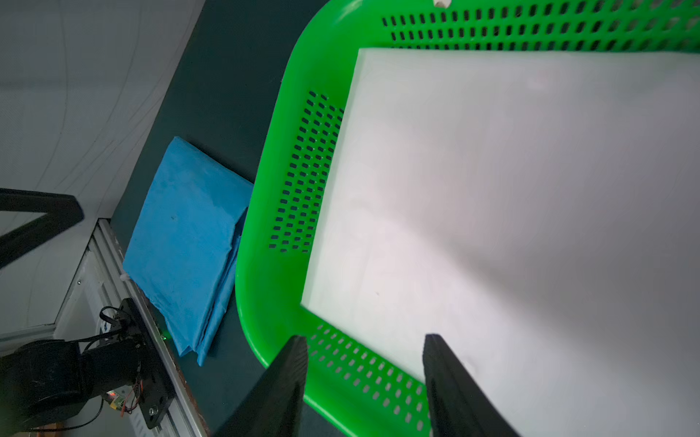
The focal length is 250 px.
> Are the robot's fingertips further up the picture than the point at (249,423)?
Yes.
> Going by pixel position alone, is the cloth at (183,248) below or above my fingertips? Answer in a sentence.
The cloth at (183,248) appears above the fingertips in the shot.
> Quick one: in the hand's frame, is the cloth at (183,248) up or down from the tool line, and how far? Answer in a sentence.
Shift 11.3 cm down.
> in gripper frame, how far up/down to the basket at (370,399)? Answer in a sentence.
It's 7.9 cm down in the gripper's frame.
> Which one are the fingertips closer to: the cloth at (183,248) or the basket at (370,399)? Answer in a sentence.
Closest is the basket.
